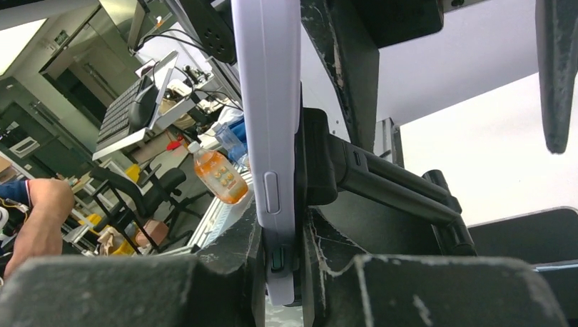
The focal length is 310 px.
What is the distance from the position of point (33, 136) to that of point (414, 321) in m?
6.012

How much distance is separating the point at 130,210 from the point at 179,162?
1.392 m

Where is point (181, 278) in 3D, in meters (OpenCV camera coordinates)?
(-0.012, 0.013, 0.034)

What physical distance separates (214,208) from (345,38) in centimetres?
84.2

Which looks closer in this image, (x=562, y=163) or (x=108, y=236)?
(x=562, y=163)

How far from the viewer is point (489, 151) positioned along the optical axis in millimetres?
498

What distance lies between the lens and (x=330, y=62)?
0.147 metres

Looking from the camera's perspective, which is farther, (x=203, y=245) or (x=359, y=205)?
(x=203, y=245)

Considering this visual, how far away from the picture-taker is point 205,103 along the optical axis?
1322 millimetres

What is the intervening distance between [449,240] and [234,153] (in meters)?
0.914

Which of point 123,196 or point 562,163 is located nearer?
point 562,163

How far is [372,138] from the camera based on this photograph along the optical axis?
0.542ft

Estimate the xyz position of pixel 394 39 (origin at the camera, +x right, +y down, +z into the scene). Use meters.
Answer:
(0.062, -0.073, 0.181)

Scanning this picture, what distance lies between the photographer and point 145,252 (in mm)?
2592

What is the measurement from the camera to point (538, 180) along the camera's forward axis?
410 millimetres

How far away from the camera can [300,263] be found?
0.369 feet

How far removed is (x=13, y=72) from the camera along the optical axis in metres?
4.367
